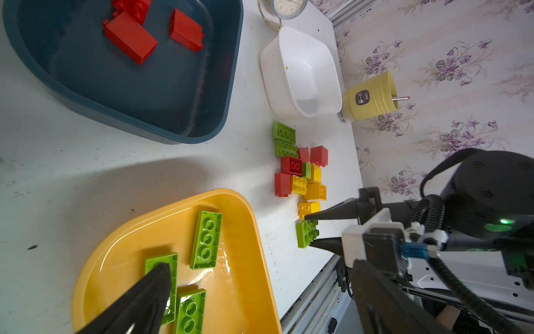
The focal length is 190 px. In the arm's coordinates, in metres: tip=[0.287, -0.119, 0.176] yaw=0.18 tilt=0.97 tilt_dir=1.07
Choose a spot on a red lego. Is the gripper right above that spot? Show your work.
Red lego: at (186, 30)
Spot straight below the gripper: (162, 239)
Gap right in the picture ≈ -0.002 m
Gap up in the picture ≈ 0.249 m
Picture right, in the arm's axes = (cos(yaw), sin(yaw)) = (cos(0.18), sin(0.18)) = (0.984, 0.179)
Picture up, in the arm's axes = (-sin(yaw), cos(yaw)) = (-0.179, 0.984)
Move = gap right × picture right + gap up × picture up = -0.002 × (0.984, 0.179) + 0.249 × (-0.179, 0.984) = (-0.047, 0.245) m
Goal = tip + move = (0.287, -0.119) + (-0.047, 0.245) = (0.240, 0.126) m
Distance to move = √((-0.047)² + 0.245²) = 0.249 m
Lined up (within 0.02 m)? 0.249 ≥ 0.02, so no
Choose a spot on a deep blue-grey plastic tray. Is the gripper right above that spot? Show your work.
Deep blue-grey plastic tray: at (164, 100)
Spot straight below the gripper: (162, 239)
Gap right in the picture ≈ -0.015 m
Gap up in the picture ≈ 0.155 m
Picture right, in the arm's axes = (cos(yaw), sin(yaw)) = (cos(0.18), sin(0.18)) = (0.984, 0.179)
Picture up, in the arm's axes = (-sin(yaw), cos(yaw)) = (-0.179, 0.984)
Move = gap right × picture right + gap up × picture up = -0.015 × (0.984, 0.179) + 0.155 × (-0.179, 0.984) = (-0.043, 0.150) m
Goal = tip + move = (0.287, -0.119) + (-0.043, 0.150) = (0.244, 0.031) m
Distance to move = √((-0.043)² + 0.150²) = 0.156 m
Lined up (within 0.02 m)? 0.156 ≥ 0.02, so no
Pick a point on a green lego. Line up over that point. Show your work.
Green lego: at (204, 251)
Spot straight below the gripper: (162, 239)
Gap right in the picture ≈ 0.051 m
Gap up in the picture ≈ -0.018 m
Picture right, in the arm's axes = (cos(yaw), sin(yaw)) = (cos(0.18), sin(0.18)) = (0.984, 0.179)
Picture up, in the arm's axes = (-sin(yaw), cos(yaw)) = (-0.179, 0.984)
Move = gap right × picture right + gap up × picture up = 0.051 × (0.984, 0.179) + (-0.018) × (-0.179, 0.984) = (0.053, -0.009) m
Goal = tip + move = (0.287, -0.119) + (0.053, -0.009) = (0.340, -0.128) m
Distance to move = √(0.053² + (-0.009)²) = 0.054 m
Lined up before moving (within 0.02 m)? 0.054 ≥ 0.02, so no
